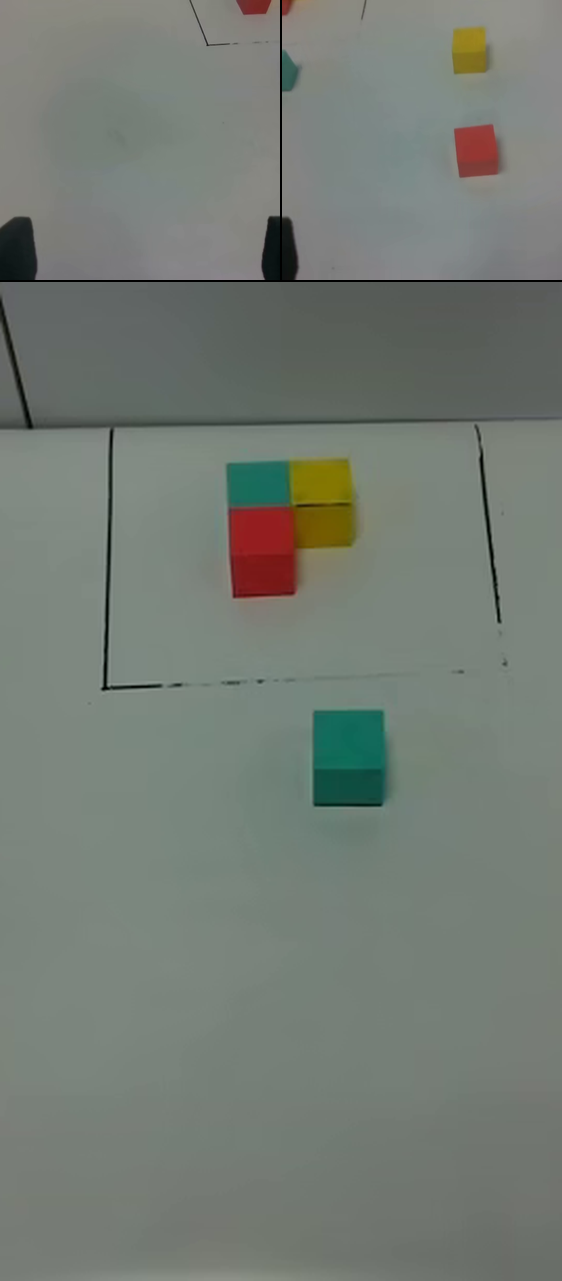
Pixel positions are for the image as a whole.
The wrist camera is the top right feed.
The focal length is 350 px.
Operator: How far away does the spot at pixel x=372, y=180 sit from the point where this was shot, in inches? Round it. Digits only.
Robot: 15
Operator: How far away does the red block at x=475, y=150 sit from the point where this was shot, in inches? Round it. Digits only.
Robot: 14
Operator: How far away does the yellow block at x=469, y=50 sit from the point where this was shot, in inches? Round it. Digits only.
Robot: 17
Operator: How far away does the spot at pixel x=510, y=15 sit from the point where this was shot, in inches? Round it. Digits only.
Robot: 20
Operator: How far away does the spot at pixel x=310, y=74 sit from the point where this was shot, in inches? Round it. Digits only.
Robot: 19
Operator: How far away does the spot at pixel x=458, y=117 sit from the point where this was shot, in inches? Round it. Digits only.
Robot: 17
